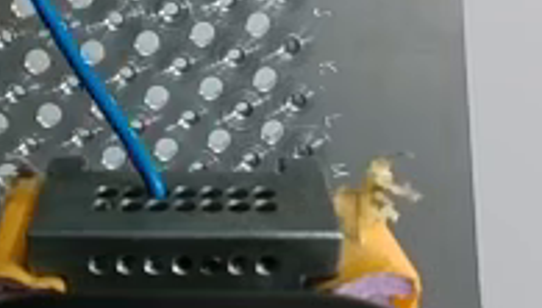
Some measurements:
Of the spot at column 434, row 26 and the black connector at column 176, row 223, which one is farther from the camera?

The spot at column 434, row 26

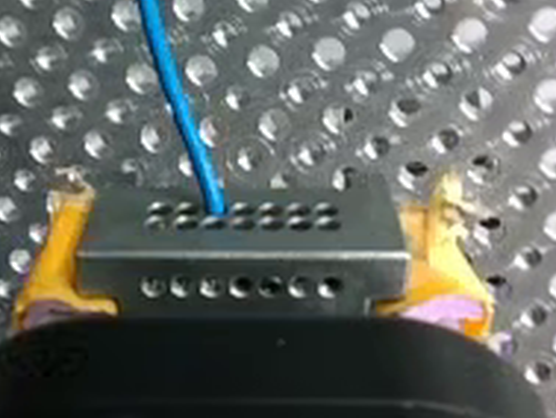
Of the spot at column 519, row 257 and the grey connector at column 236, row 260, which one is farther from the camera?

The spot at column 519, row 257

